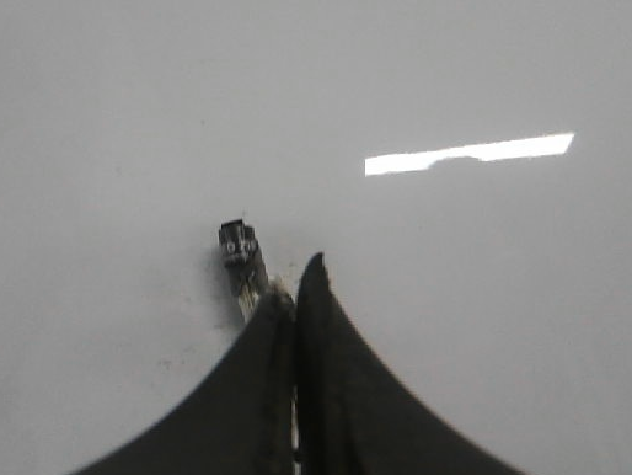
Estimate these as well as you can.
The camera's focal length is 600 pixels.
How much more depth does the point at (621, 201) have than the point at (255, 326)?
0.235m

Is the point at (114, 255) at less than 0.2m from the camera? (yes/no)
no

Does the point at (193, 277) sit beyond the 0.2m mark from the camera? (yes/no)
yes

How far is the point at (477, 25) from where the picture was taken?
0.340m

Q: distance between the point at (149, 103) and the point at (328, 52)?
0.108m

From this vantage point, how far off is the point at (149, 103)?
0.344m

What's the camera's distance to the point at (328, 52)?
0.342m

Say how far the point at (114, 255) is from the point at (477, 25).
0.246m

